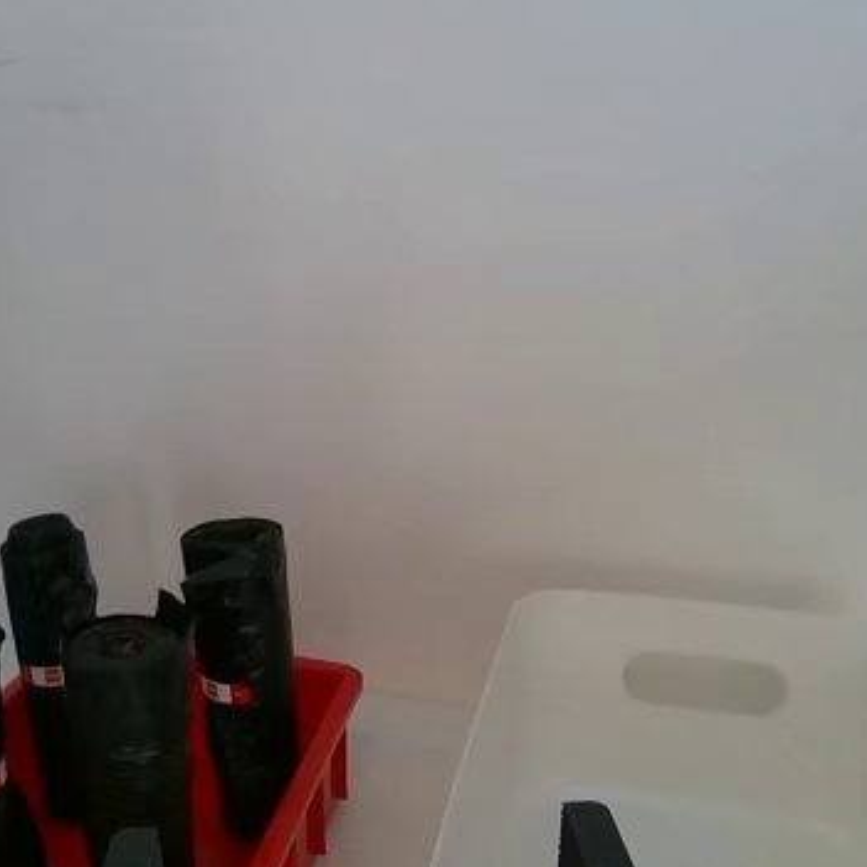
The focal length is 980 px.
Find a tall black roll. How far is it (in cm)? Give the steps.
Pixel: (127, 663)
Edge pixels: (86, 793), (187, 790)
Span in the image = √((187 - 86)² + (793 - 790)²) = 101 px
Physical span ≈ 3.6 cm
Distance = focal length · physical span / span in the image = 980 · 3.6 / 101 = 34.9 cm
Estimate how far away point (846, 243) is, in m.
0.46
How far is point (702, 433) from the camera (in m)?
0.51
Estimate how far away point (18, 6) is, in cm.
53.2
